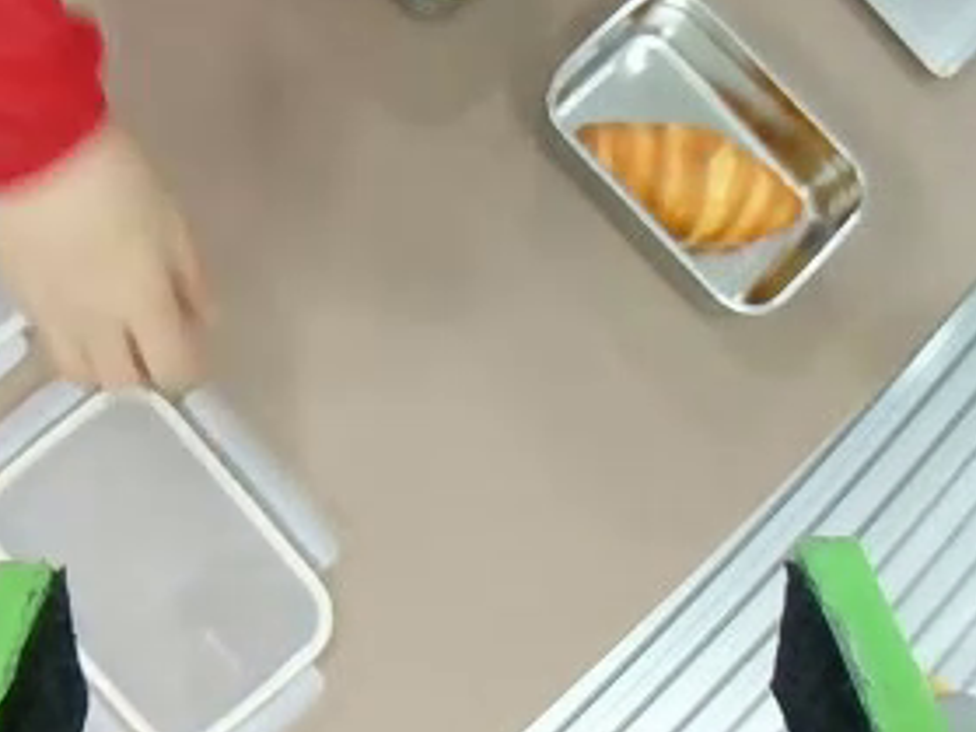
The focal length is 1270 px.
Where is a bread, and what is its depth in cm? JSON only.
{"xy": [690, 176], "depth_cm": 72.0}
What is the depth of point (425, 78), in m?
0.76
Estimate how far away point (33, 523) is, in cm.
66.2
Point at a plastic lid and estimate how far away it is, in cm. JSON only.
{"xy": [201, 614], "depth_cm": 66.3}
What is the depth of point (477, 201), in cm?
74.6
